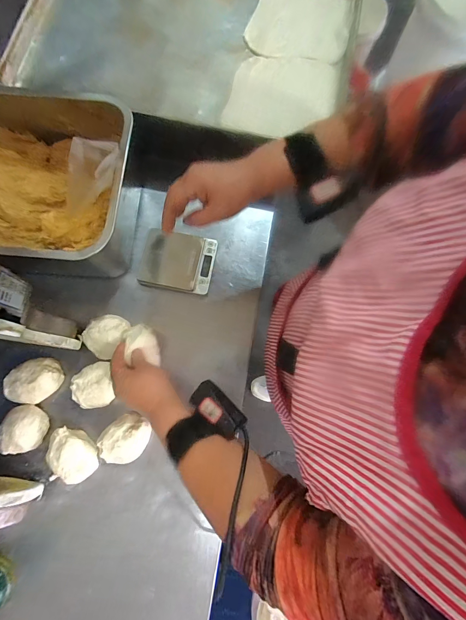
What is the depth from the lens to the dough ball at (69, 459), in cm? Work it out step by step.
Edge pixels: (66, 427), (66, 485)
Actual size across the view: about 8.8 cm
Apparent size = 485 - 427 = 58 px
Focal length: about 310 px
Depth = focal length * actual size / apparent size = 310 * 8.8 / 58 = 47.0 cm
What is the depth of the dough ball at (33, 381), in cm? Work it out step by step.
Edge pixels: (3, 381), (63, 381)
Actual size across the view: about 9.7 cm
Apparent size = 63 - 3 = 60 px
Depth = focal length * actual size / apparent size = 310 * 9.7 / 60 = 50.1 cm
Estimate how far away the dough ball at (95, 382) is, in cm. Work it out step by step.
Edge pixels: (97, 362), (97, 408)
Actual size across the view: about 7.5 cm
Apparent size = 408 - 362 = 46 px
Depth = focal length * actual size / apparent size = 310 * 7.5 / 46 = 50.5 cm
